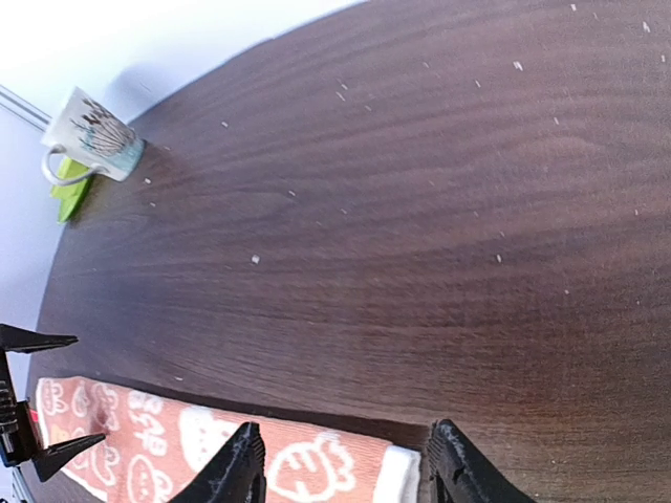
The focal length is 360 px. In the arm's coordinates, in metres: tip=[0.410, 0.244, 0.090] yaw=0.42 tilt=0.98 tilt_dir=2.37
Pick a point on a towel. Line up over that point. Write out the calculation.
Towel: at (161, 440)
Spot straight below the gripper: (425, 426)
Offset right in the picture ≈ -0.198 m
Offset up in the picture ≈ -0.021 m
Picture right, in the arm's axes = (cos(yaw), sin(yaw)) = (cos(0.42), sin(0.42)) = (0.913, 0.408)
Picture up, in the arm's axes = (-sin(yaw), cos(yaw)) = (-0.408, 0.913)
Move = offset right · picture right + offset up · picture up = -0.198 · (0.913, 0.408) + (-0.021) · (-0.408, 0.913) = (-0.172, -0.100) m
Target = tip + move = (0.410, 0.244) + (-0.172, -0.100) = (0.238, 0.144) m
Distance to move = √((-0.172)² + (-0.100)²) = 0.199 m
Already lined up (within 0.02 m)? 0.199 ≥ 0.02, so no
